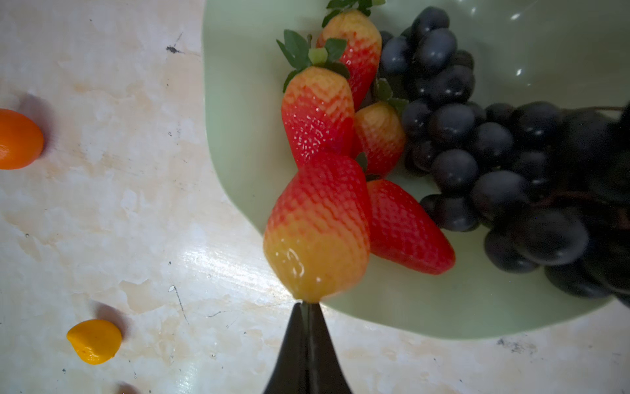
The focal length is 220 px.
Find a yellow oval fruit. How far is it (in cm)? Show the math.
Pixel: (95, 337)
Edges: (84, 321), (109, 359)
Apparent span = sqrt((109 - 84)^2 + (359 - 321)^2) = 45 px
Actual span: about 3.7 cm
Depth = focal length * actual span / apparent span = 220 * 3.7 / 45 = 18.1 cm
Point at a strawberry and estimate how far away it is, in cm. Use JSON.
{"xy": [316, 242], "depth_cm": 7.5}
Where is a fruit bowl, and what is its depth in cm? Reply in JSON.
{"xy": [550, 56], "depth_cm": 12.3}
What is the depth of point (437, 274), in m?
0.11
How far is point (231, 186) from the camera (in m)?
0.11
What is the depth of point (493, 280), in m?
0.11
